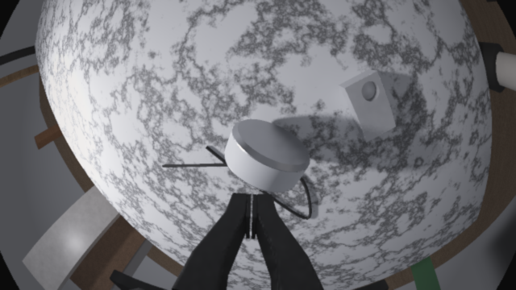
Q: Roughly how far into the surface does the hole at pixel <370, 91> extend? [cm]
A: 1.1 cm
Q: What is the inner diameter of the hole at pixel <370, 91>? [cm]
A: 2.1 cm
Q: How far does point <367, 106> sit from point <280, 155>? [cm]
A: 10.7 cm
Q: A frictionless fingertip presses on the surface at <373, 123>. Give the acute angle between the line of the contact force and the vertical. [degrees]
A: 0°
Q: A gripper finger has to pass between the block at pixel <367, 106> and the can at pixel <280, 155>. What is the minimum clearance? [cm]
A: 6.5 cm
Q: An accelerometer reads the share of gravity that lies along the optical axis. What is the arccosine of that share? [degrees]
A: 29°
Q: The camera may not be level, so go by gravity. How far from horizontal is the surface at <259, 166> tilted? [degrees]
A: 6°
